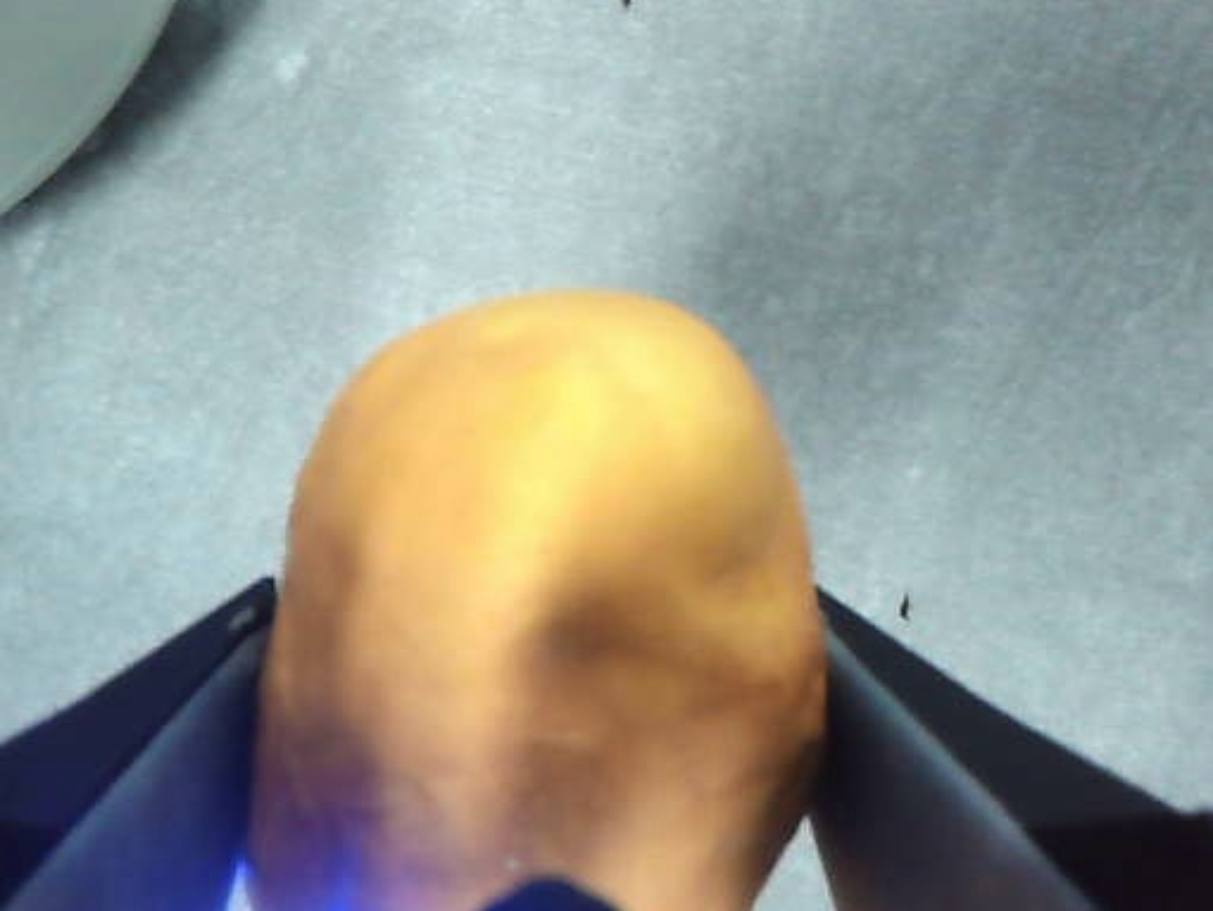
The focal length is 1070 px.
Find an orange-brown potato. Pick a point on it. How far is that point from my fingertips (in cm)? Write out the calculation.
Where the fingertips would meet: at (531, 605), depth ≈ 13.4 cm
Orange-brown potato: at (548, 662), depth ≈ 8.5 cm
Forward = object depth − fingertip depth = 8.5 − 13.4 = -4.9 cm
Right of the fingertips ≈ 0.1 cm
Down from the fingertips ≈ -0.5 cm
Total distance = √(forward² + right² + down²) = √((-4.9)² + 0.1² + (-0.5)²) = 4.9 cm
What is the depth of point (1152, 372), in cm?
26.3
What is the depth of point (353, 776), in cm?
9.0
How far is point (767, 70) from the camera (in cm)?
26.9
